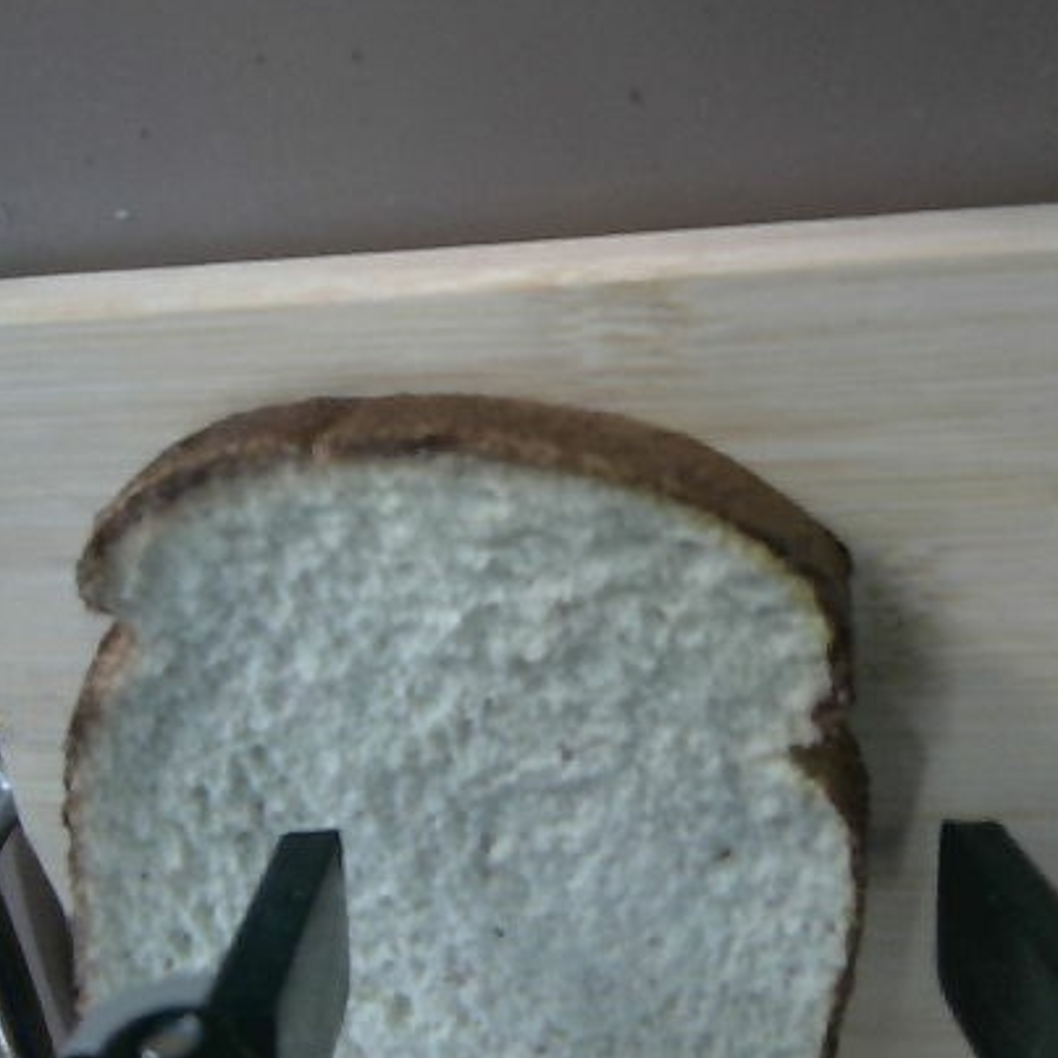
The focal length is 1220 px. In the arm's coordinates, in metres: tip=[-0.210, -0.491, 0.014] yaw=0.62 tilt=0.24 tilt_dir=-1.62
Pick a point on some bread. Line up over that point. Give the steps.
Bread: pixel (526, 644)
Going straight down, the gripper lands at: (636, 872)
Offset right in the picture ~ -0.011 m
Offset up in the picture ~ 0.040 m
Picture right, in the arm's axes = (cos(yaw), sin(yaw)) = (cos(0.62), sin(0.62)) = (0.814, 0.581)
Picture up, in the arm's axes = (-sin(yaw), cos(yaw)) = (-0.581, 0.814)
Move = offset right * picture right + offset up * picture up = -0.011 * (0.814, 0.581) + 0.040 * (-0.581, 0.814) = (-0.032, 0.026) m
Goal = tip + move = (-0.210, -0.491) + (-0.032, 0.026) = (-0.242, -0.465) m
Length of the move = sqrt((-0.032)**2 + 0.026**2) = 0.041 m
Lined up before moving (within 0.02 m)? 0.041 >= 0.02, so no
